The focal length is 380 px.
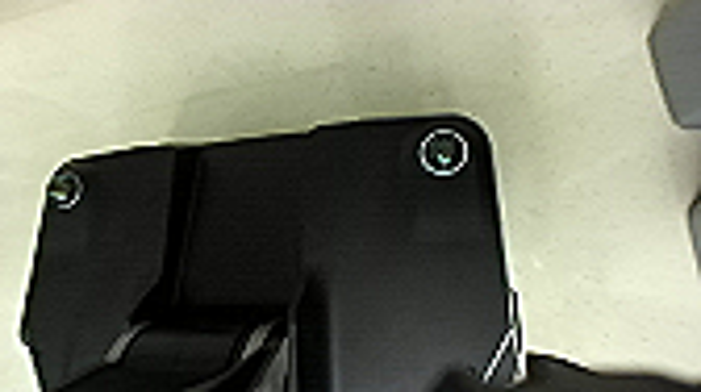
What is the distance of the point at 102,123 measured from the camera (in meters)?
0.907

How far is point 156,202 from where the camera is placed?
1.679ft

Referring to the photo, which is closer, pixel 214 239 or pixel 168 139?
pixel 214 239

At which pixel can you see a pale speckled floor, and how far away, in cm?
(315, 64), 80.5 cm

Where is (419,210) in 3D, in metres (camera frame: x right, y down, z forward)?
(0.078, 0.017, 0.425)

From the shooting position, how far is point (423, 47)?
0.757 metres

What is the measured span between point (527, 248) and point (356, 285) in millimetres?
380

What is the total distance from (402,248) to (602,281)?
0.419 metres

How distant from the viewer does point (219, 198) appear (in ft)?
1.750

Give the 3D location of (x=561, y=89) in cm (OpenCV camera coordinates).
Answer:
(38.4, -19.3, 68.4)

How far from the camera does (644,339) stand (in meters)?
0.596

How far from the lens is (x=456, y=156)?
422 mm

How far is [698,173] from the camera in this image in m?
0.616

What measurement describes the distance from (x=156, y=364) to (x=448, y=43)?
2.341 feet

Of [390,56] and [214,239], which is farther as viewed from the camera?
[390,56]

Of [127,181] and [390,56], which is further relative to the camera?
[390,56]

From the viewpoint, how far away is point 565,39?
695mm

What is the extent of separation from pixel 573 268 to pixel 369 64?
53.8cm
